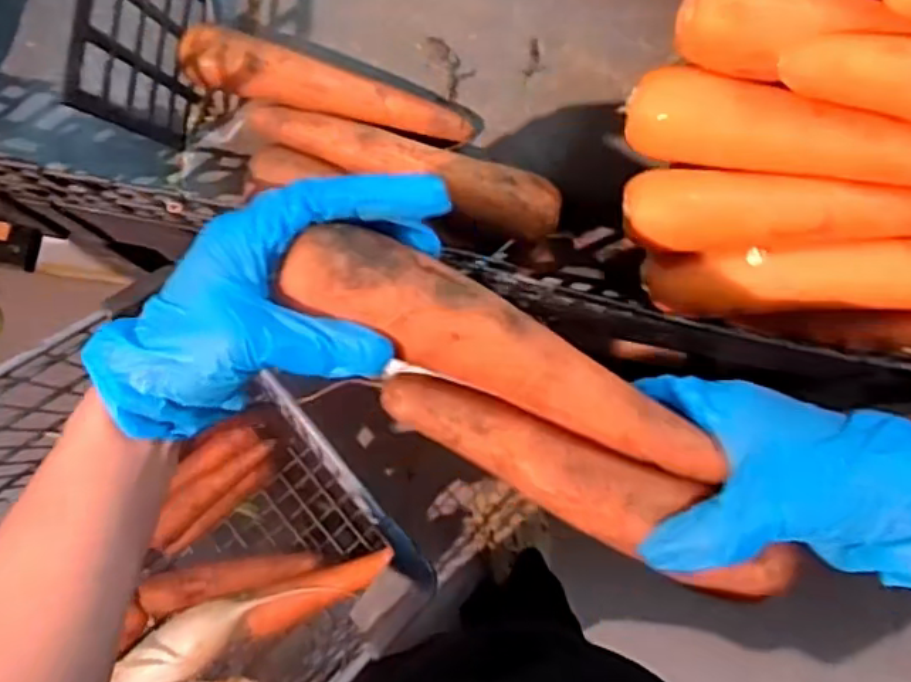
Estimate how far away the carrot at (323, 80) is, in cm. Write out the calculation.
Opposite edges: (176, 52), (472, 123)
Real span ~ 19.1 cm
Span in pixels = sqrt((472 - 176)**2 + (123 - 52)**2) = 304 px
Focal length ~ 790 px
Depth = focal length * real span / span in pixels = 790 * 19.1 / 304 = 49.6 cm
